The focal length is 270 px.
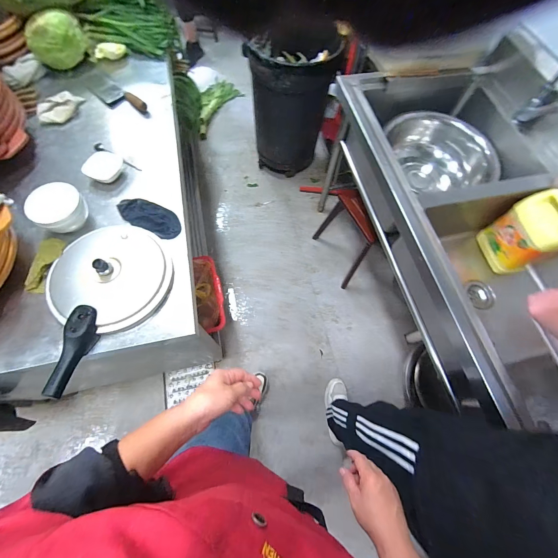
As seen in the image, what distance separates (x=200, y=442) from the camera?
0.592 meters

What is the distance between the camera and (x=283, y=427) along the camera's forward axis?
1.316 m

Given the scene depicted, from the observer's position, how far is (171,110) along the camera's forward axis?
100.0 centimetres

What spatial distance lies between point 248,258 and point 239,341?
0.511m

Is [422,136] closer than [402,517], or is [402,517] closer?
[402,517]

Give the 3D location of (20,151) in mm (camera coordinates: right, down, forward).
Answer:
(-764, -375, 811)

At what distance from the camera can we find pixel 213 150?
199.5 cm

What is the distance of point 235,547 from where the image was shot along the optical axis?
0.675 feet

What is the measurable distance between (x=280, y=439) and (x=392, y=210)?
112.1cm

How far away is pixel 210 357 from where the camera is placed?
1396 mm

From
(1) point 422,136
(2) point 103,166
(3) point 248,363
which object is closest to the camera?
(2) point 103,166

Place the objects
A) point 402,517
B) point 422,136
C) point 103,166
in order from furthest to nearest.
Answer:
1. point 422,136
2. point 103,166
3. point 402,517

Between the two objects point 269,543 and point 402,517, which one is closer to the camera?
point 269,543

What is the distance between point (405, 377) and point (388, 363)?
0.196m

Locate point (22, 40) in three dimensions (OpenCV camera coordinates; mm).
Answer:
(-851, -790, 912)

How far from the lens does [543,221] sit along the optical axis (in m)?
0.907

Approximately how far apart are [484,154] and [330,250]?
0.839m

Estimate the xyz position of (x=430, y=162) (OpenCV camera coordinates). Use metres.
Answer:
(0.693, -0.534, 1.262)

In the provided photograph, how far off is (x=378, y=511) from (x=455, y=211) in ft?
3.664

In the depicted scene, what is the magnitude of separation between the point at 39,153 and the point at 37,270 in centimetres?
45.0

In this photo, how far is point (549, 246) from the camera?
0.895 meters

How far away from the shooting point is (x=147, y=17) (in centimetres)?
103.7

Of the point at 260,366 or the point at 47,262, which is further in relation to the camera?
the point at 260,366
